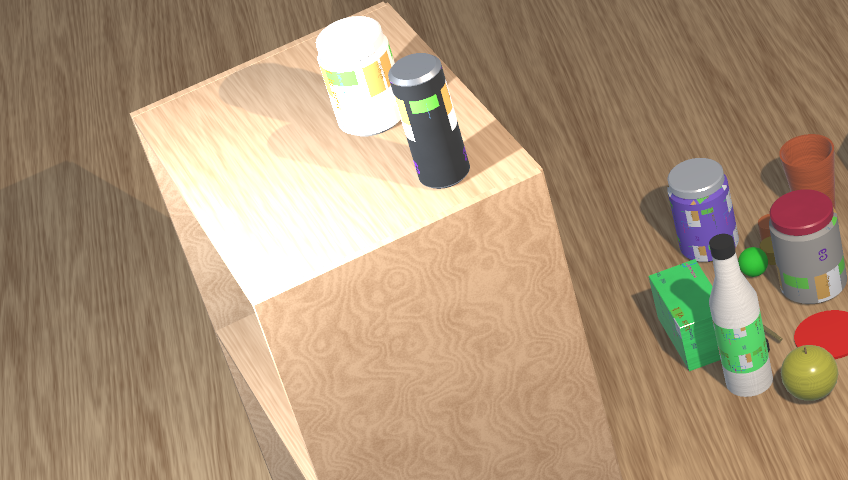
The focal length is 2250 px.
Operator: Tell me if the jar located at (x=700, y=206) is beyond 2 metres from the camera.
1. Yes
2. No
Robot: 1.
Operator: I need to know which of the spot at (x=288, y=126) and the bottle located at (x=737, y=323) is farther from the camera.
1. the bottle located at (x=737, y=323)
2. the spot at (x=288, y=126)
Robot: 1.
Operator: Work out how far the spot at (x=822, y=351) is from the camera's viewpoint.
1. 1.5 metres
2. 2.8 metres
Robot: 2.
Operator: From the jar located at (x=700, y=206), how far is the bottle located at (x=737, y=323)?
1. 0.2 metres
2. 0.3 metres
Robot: 2.
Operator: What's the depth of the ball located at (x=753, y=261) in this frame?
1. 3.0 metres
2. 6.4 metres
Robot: 1.
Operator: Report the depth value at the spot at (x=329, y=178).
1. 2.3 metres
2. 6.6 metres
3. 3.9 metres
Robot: 1.
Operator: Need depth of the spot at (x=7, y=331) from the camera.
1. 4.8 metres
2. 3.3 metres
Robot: 2.
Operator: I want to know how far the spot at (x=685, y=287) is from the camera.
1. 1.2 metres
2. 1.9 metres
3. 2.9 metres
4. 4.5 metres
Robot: 3.
